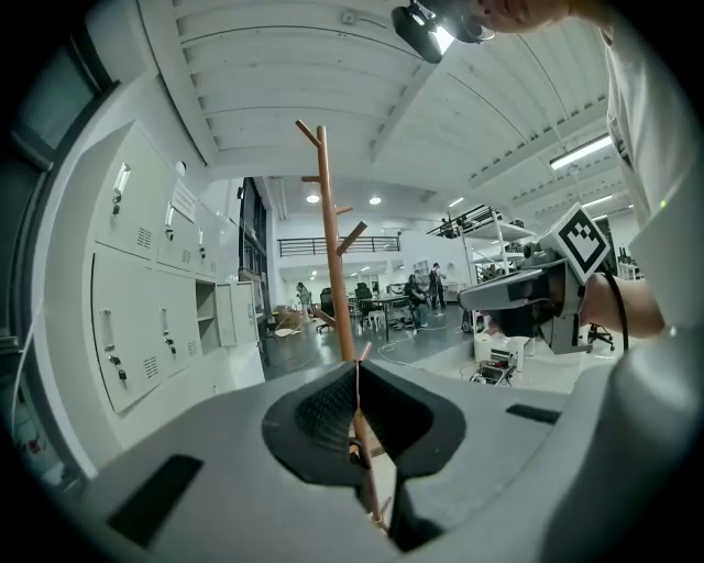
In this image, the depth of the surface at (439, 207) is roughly 693 centimeters.
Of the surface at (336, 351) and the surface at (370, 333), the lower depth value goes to the surface at (336, 351).
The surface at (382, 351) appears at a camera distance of 240 centimeters.
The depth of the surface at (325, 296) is 467 centimeters.
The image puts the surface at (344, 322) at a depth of 36 centimeters.
